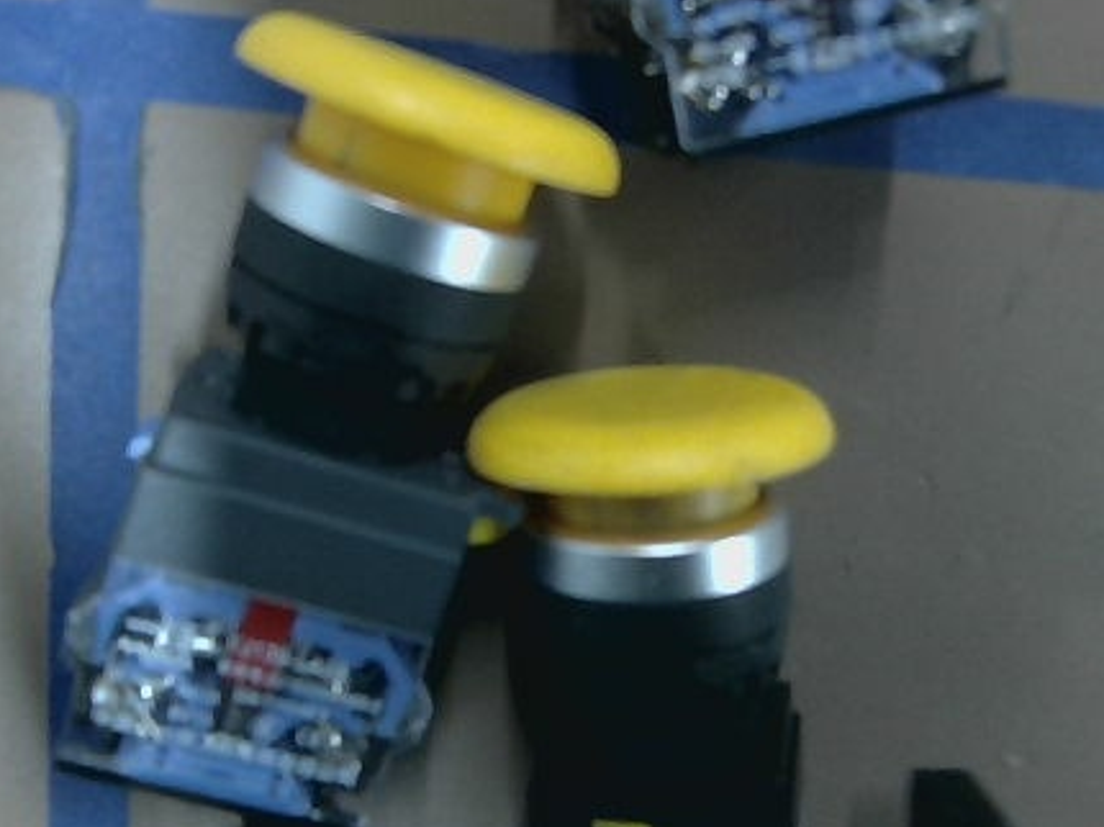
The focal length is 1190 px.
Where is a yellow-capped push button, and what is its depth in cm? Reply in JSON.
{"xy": [419, 132], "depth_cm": 12.2}
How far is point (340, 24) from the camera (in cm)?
15.0
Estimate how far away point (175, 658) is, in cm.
13.4
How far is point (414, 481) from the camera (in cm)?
13.3
